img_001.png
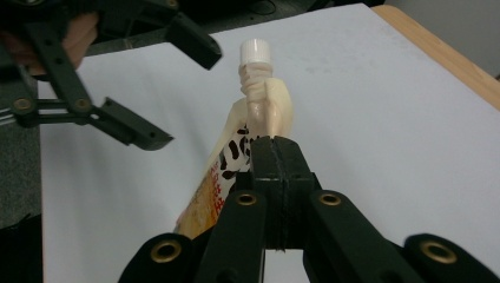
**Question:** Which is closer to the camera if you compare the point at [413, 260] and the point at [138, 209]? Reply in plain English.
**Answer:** The point at [413, 260], it seems.

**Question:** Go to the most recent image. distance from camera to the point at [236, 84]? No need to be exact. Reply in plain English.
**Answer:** 32 centimetres or so.

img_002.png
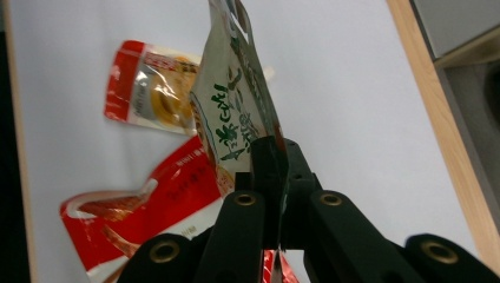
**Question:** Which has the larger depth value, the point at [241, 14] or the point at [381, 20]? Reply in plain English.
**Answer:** The point at [381, 20] is the farther one.

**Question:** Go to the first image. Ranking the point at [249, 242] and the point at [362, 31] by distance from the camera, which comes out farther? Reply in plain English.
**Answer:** Probably the point at [362, 31].

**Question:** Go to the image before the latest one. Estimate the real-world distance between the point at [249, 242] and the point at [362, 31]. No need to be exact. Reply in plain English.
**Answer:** Best guess: 43 centimetres.

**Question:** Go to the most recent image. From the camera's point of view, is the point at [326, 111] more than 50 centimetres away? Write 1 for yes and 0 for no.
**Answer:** 0

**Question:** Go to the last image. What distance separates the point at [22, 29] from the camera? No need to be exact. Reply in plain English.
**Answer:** Close to 24 centimetres.

